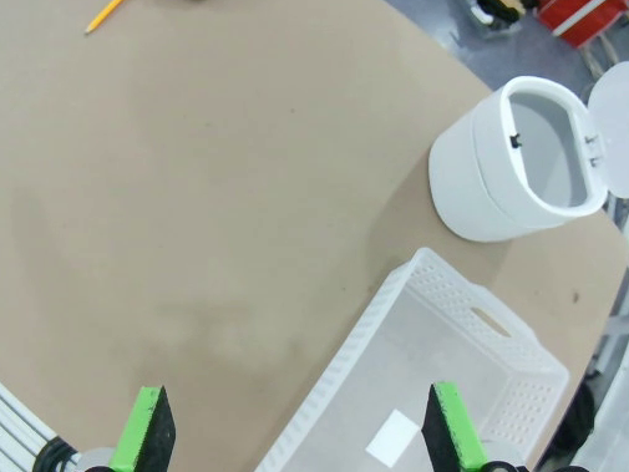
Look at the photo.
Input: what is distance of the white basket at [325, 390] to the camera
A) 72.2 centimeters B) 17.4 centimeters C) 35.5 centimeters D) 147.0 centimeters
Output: C) 35.5 centimeters
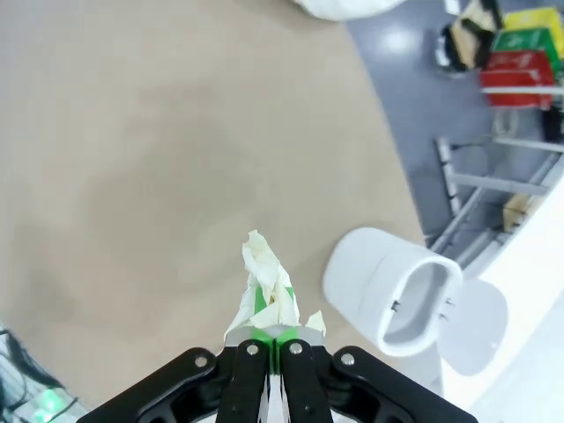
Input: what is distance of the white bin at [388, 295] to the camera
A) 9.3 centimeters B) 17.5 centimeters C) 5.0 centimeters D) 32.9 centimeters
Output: D) 32.9 centimeters
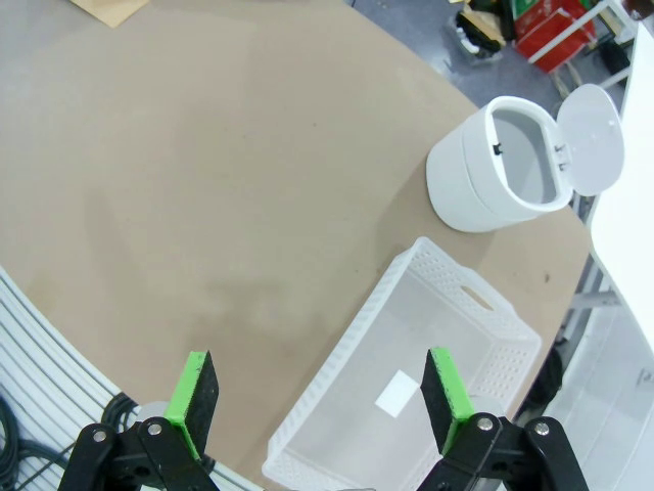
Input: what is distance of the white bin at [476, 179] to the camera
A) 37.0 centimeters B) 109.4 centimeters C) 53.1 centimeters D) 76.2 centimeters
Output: A) 37.0 centimeters
